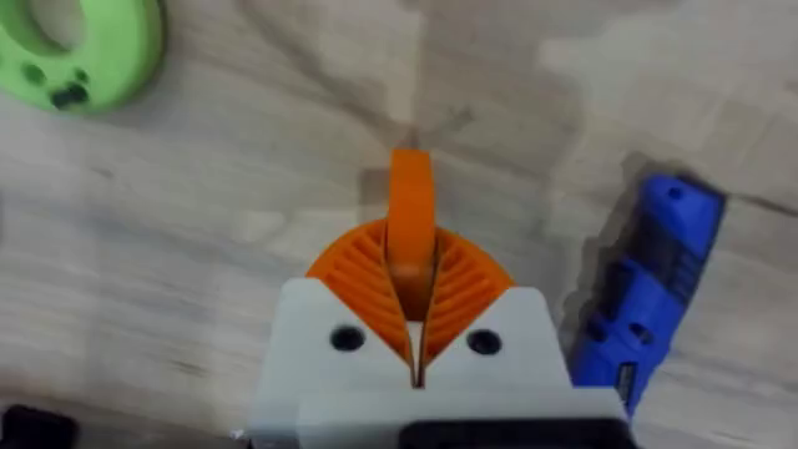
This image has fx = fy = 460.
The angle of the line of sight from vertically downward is 26°.
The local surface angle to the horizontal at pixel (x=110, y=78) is 1°.
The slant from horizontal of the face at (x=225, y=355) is 0°.
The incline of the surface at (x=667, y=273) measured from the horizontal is 13°.
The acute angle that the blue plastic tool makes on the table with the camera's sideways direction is 80°.
